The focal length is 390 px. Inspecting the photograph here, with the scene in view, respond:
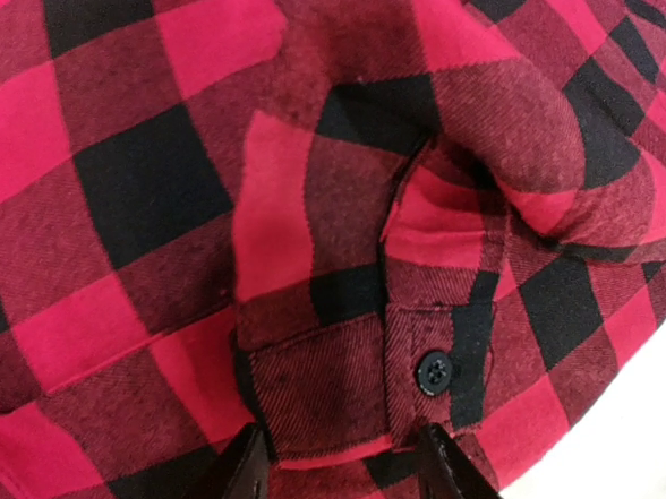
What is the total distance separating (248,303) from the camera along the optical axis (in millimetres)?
91

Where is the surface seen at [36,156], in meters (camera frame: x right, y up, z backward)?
(-0.086, 0.026, -0.087)

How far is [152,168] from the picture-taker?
0.314 feet

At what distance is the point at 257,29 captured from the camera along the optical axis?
4.15 inches

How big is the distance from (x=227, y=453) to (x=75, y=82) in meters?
0.111

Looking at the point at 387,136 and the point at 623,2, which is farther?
the point at 623,2

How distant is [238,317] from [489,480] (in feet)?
0.331

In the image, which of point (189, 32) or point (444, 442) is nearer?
point (444, 442)

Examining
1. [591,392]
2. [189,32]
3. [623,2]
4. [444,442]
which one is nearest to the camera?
[444,442]

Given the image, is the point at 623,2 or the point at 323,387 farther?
the point at 623,2

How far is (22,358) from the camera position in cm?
8.5

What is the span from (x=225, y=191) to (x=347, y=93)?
0.044 metres

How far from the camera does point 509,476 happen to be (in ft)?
0.362

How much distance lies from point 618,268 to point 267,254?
141 millimetres

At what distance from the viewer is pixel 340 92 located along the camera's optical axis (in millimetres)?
104

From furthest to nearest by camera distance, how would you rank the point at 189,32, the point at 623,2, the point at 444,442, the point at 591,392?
the point at 623,2 > the point at 591,392 > the point at 189,32 > the point at 444,442

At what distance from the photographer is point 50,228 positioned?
0.289 feet

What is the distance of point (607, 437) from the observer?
0.139 m

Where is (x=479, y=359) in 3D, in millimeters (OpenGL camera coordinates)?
(42, -32, -103)

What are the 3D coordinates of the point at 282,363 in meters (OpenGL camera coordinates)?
(-0.012, -0.028, -0.090)

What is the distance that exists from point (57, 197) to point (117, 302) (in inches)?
1.36

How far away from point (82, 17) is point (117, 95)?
39mm

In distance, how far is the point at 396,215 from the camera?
0.100 meters
